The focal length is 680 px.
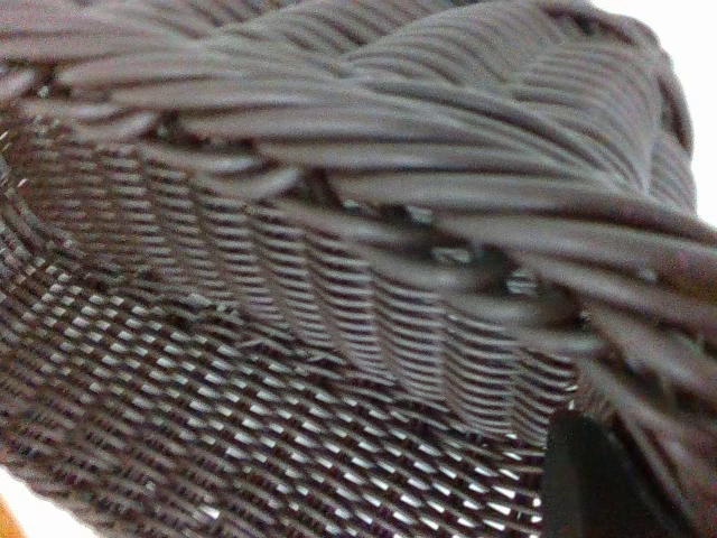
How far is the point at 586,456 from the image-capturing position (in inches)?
4.15

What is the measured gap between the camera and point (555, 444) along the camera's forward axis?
120mm
